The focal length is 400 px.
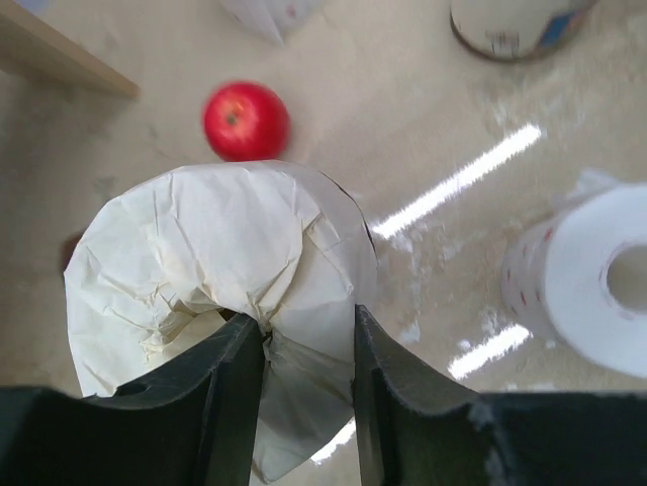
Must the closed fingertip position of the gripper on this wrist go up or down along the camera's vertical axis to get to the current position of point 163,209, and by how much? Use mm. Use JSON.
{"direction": "up", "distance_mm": 37}

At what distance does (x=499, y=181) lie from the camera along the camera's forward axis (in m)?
0.349

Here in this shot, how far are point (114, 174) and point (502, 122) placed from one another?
1.337 feet

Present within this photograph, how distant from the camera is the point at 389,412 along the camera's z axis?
6.5cm

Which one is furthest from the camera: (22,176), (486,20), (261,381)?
(22,176)

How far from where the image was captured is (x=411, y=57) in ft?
1.227

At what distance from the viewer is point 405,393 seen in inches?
2.72

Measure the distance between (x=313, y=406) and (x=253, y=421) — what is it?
2.3 centimetres

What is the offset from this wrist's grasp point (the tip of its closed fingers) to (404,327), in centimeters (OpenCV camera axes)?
(7.6, 4.9, 20.9)

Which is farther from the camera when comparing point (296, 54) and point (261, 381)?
point (296, 54)

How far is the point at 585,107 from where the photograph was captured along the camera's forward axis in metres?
0.337

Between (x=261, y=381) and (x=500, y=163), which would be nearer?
(x=261, y=381)

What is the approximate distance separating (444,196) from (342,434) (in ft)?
0.782

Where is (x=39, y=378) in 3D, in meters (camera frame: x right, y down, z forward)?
(-0.328, 0.149, 0.441)

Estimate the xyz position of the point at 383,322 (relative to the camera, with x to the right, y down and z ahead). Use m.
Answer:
(0.049, 0.070, 0.362)

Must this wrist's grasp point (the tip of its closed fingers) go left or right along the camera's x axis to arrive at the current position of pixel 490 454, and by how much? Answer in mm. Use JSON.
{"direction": "right", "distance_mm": 22}

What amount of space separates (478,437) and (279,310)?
0.295 ft

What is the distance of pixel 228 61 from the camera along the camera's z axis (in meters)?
0.417

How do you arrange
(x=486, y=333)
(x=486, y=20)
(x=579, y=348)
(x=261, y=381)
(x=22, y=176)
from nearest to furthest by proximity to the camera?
1. (x=261, y=381)
2. (x=579, y=348)
3. (x=486, y=20)
4. (x=486, y=333)
5. (x=22, y=176)

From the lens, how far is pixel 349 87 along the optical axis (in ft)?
1.265

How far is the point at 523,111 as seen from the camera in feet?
1.143

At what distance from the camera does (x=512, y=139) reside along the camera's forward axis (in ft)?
1.145

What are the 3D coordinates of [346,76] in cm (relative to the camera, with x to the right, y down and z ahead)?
(1.6, -16.7, 38.7)

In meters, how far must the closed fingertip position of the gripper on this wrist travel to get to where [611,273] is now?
0.194

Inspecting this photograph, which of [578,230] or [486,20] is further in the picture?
[486,20]

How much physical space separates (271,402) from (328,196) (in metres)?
0.072

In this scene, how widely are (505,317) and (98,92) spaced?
0.496 metres
